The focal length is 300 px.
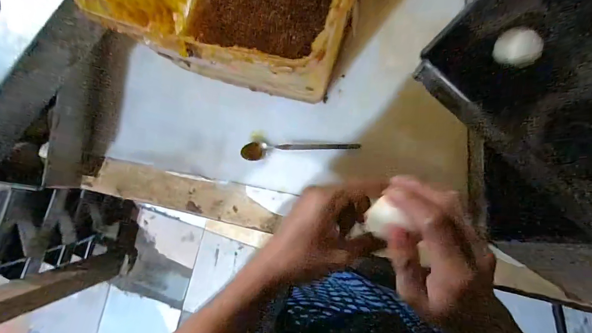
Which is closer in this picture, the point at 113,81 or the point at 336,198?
the point at 336,198

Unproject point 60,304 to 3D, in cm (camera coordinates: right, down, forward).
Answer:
(-117.8, 69.1, 150.3)

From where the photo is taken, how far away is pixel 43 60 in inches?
16.30

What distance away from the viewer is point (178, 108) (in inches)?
19.75

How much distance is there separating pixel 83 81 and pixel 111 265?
1.419m

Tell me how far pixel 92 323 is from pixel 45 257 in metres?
0.511

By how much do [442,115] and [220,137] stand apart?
0.341 m

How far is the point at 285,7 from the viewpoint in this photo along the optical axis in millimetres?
463

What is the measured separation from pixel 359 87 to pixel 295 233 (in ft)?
0.907

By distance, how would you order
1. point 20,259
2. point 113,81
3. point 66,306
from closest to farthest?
1. point 113,81
2. point 20,259
3. point 66,306

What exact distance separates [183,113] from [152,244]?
1.271 meters

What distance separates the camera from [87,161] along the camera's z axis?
52.7 centimetres

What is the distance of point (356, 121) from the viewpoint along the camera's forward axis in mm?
472

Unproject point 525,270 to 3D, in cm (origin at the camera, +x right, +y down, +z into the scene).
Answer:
(31.8, 14.4, 41.5)

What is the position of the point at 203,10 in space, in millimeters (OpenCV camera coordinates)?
(-149, -251, 483)

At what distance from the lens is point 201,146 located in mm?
503

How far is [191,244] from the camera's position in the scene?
1520 mm

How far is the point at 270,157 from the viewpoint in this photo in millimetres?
477

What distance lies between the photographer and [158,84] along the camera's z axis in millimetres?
496

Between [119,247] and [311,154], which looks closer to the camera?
[311,154]

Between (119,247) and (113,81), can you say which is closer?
(113,81)

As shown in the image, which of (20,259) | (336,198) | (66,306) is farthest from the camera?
(66,306)

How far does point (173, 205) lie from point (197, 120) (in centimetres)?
14.8
